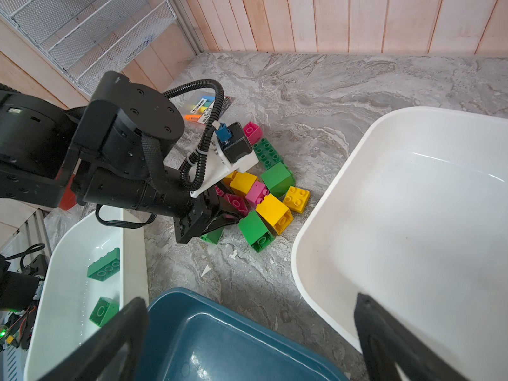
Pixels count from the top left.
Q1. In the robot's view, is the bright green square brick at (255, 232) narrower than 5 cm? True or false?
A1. true

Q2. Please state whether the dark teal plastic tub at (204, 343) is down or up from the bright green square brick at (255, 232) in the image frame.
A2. down

